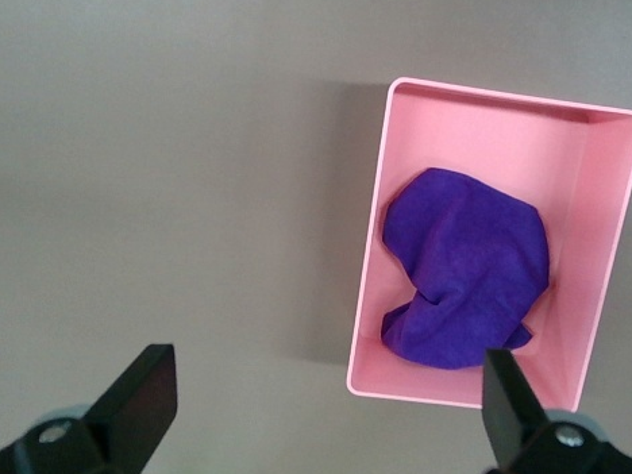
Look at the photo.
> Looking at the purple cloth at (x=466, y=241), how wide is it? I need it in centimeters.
16.1 centimeters
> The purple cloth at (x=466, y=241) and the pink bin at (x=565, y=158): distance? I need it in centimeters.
14.5 centimeters
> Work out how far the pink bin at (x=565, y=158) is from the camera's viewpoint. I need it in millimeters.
584 millimeters
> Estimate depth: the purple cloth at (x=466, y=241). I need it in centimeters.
57.4 centimeters
